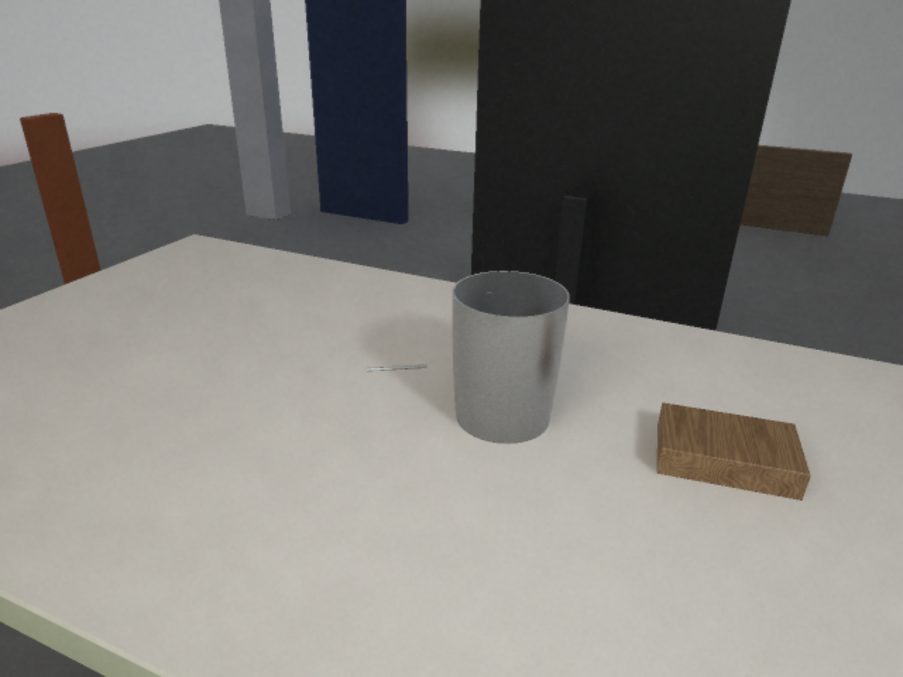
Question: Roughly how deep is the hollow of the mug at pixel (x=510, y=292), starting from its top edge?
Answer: ~10.0 cm

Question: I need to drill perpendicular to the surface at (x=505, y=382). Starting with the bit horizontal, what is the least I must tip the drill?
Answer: ~3 deg

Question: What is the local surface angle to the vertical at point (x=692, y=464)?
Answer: ~0 deg

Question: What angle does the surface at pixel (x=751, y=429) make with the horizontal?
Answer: ~0 deg

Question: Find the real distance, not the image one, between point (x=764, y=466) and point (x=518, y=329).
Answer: ~18.4 cm

